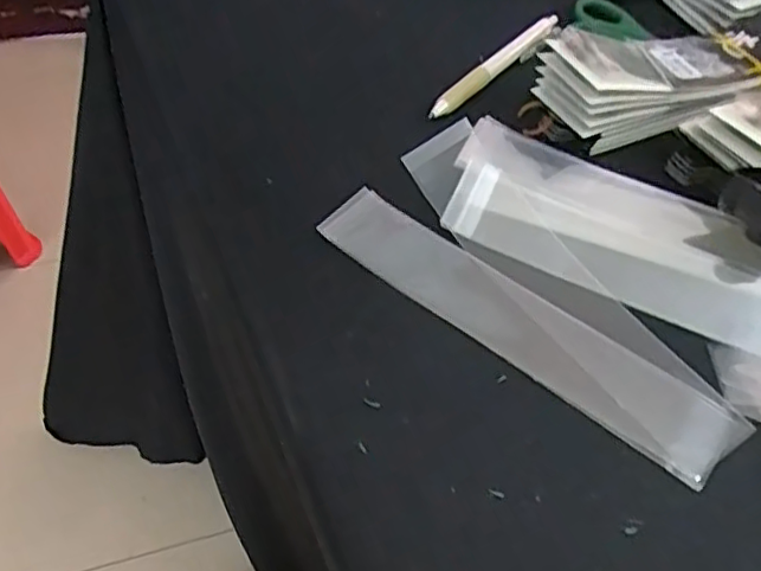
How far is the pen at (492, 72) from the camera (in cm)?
41.3
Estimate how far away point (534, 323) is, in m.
0.304
